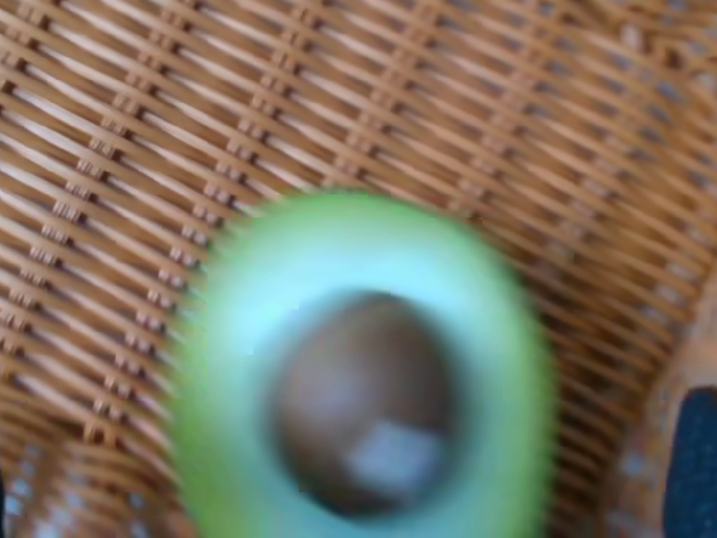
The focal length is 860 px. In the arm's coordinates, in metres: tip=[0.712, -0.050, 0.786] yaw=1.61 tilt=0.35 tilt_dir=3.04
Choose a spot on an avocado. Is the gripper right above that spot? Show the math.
Avocado: at (364, 374)
Going straight down, the gripper lands at: (308, 354)
Offset right in the picture ≈ 0.010 m
Offset up in the picture ≈ -0.003 m
Picture right, in the arm's axes = (cos(yaw), sin(yaw)) = (cos(1.61), sin(1.61)) = (-0.039, 0.999)
Picture up, in the arm's axes = (-sin(yaw), cos(yaw)) = (-0.999, -0.039)
Move = offset right · picture right + offset up · picture up = 0.010 · (-0.039, 0.999) + (-0.003) · (-0.999, -0.039) = (0.003, 0.010) m
Goal = tip + move = (0.712, -0.050) + (0.003, 0.010) = (0.715, -0.040) m
Distance to move = √(0.003² + 0.010²) = 0.010 m
Lined up (within 0.02 m)? 0.010 < 0.02, so yes
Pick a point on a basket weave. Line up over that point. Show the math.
Basket weave: at (128, 66)
Going straight down, the gripper lands at: (308, 354)
Offset right in the picture ≈ -0.039 m
Offset up in the picture ≈ 0.058 m
Picture right, in the arm's axes = (cos(yaw), sin(yaw)) = (cos(1.61), sin(1.61)) = (-0.039, 0.999)
Picture up, in the arm's axes = (-sin(yaw), cos(yaw)) = (-0.999, -0.039)
Move = offset right · picture right + offset up · picture up = -0.039 · (-0.039, 0.999) + 0.058 · (-0.999, -0.039) = (-0.056, -0.041) m
Goal = tip + move = (0.712, -0.050) + (-0.056, -0.041) = (0.656, -0.091) m
Distance to move = √((-0.056)² + (-0.041)²) = 0.069 m
Lined up to begin with (within 0.02 m)? 0.069 ≥ 0.02, so no
